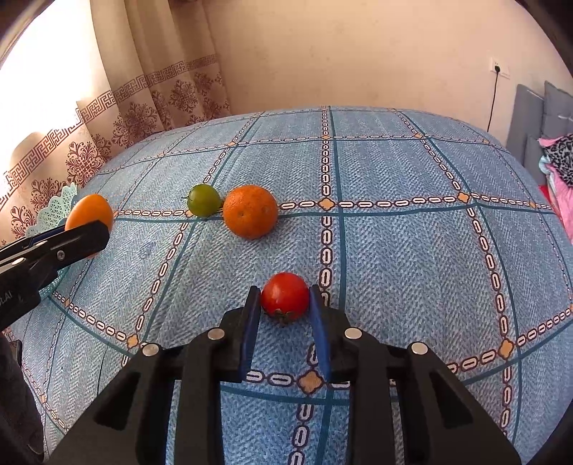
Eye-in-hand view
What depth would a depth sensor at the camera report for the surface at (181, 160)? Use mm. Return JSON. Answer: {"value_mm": 271}
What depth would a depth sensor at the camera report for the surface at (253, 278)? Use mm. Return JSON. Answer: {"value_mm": 143}
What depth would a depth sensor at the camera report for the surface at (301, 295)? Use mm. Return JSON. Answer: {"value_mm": 111}
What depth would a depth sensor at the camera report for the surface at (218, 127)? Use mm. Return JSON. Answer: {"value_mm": 354}
